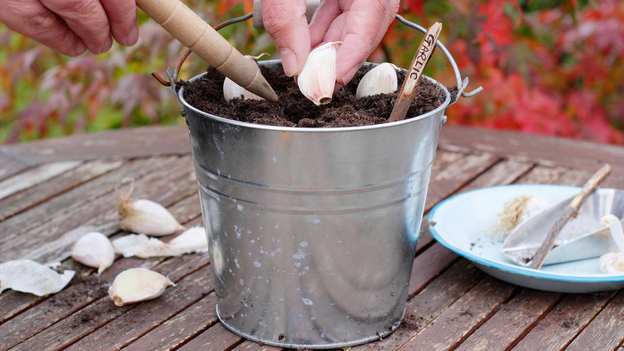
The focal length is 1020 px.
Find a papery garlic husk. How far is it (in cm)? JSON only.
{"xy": [162, 248], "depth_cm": 68.9}
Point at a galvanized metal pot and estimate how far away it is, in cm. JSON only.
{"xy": [313, 224], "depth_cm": 55.7}
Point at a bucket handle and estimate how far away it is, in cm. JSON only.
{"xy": [399, 17], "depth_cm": 61.3}
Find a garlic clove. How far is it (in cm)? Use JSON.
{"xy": [137, 286], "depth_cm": 62.8}
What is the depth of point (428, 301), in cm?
62.8
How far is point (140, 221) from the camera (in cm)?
71.2
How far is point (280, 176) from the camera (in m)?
0.546
